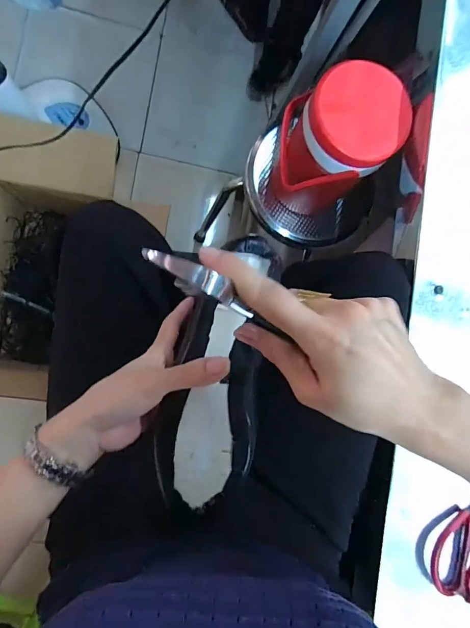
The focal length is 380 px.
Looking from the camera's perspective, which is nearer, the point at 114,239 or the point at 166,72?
the point at 114,239

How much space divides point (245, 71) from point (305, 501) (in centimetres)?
130.8

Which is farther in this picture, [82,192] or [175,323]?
[82,192]

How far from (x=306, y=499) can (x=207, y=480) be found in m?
0.17

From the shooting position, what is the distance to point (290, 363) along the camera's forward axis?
230 mm

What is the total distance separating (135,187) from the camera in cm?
118.9

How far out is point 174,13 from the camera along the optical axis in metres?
1.22

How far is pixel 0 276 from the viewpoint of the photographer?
3.396 ft

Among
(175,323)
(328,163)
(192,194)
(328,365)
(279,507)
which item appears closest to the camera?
(328,365)

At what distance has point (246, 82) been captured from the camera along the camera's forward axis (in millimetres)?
1241

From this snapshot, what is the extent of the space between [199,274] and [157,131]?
1167 mm

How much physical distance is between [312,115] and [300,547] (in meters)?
0.55

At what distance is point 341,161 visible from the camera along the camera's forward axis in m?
0.52

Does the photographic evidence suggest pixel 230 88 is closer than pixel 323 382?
No

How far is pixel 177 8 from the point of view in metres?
1.21

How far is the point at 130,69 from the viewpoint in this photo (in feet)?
3.85

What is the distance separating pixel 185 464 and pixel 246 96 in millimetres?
1250

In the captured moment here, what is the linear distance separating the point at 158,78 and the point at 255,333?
1.26 m

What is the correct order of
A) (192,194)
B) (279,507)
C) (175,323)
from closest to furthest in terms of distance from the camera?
(175,323)
(279,507)
(192,194)

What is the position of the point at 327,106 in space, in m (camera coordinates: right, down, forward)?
(0.124, -0.277, 0.504)

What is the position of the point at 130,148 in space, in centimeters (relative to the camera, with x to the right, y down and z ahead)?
(-32.9, -52.1, 118.6)

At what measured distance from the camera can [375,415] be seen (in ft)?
0.70

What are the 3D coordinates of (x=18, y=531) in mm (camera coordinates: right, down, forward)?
(-154, 154, 267)
